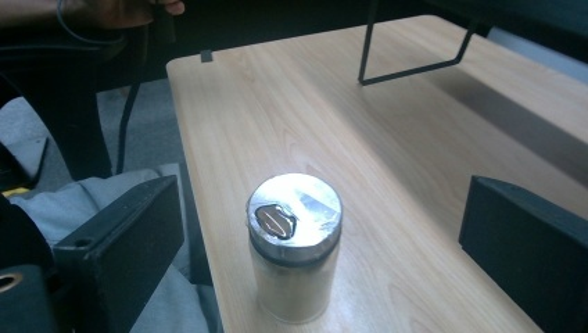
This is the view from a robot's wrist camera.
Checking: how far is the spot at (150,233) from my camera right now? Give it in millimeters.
76 mm.
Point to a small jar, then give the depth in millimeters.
(296,246), 188 mm
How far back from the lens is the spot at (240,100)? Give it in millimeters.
559 mm.
